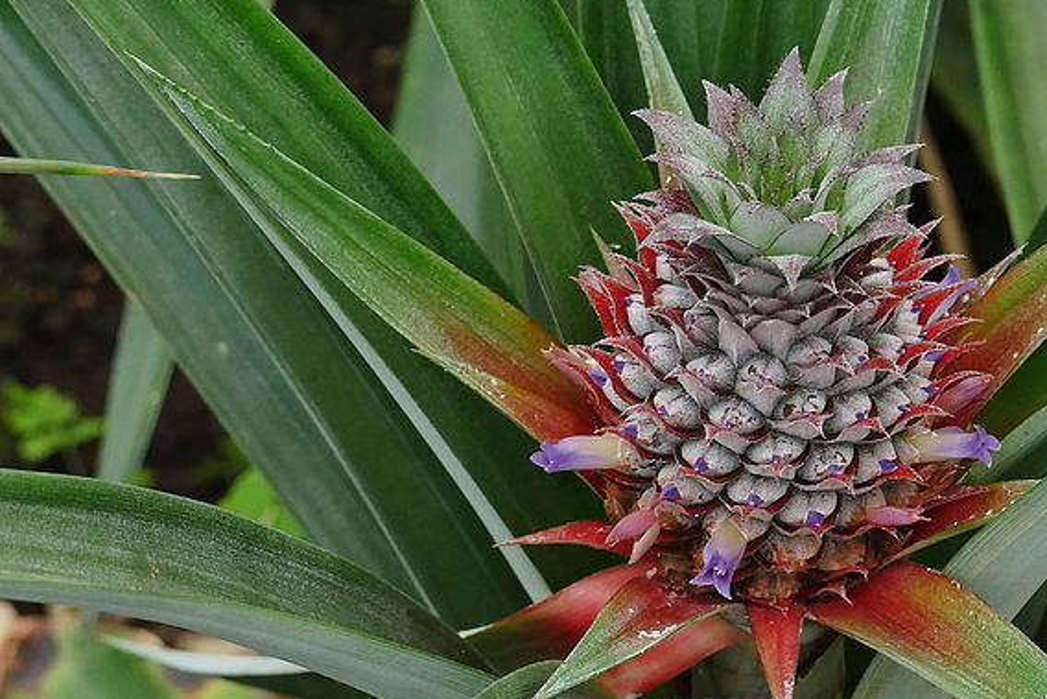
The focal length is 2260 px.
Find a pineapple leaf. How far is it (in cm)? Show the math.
Pixel: (397, 279)
Opposite edges: (146, 72), (588, 426)
Apparent span = sqrt((588 - 146)**2 + (426 - 72)**2) = 566 px
Actual span ~ 13.5 cm
Depth = focal length * actual span / apparent span = 2260 * 13.5 / 566 = 53.9 cm
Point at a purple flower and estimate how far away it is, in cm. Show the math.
Pixel: (579, 454)
Opposite edges: (533, 458), (618, 449)
Apparent span = sqrt((618 - 533)**2 + (458 - 449)**2) = 85 px
Actual span ~ 2.0 cm
Depth = focal length * actual span / apparent span = 2260 * 2.0 / 85 = 53.2 cm
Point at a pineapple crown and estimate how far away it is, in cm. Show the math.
Pixel: (780, 174)
Opposite edges: (655, 155), (924, 177)
Apparent span = sqrt((924 - 655)**2 + (177 - 155)**2) = 270 px
Actual span ~ 6.3 cm
Depth = focal length * actual span / apparent span = 2260 * 6.3 / 270 = 52.7 cm
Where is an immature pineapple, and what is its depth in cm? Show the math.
Pixel: (773, 355)
Opposite edges: (762, 602), (795, 52)
Apparent span = sqrt((795 - 762)**2 + (602 - 52)**2) = 551 px
Actual span ~ 13.1 cm
Depth = focal length * actual span / apparent span = 2260 * 13.1 / 551 = 53.7 cm
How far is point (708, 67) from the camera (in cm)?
65.3
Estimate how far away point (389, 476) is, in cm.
62.1
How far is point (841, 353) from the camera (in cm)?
53.2
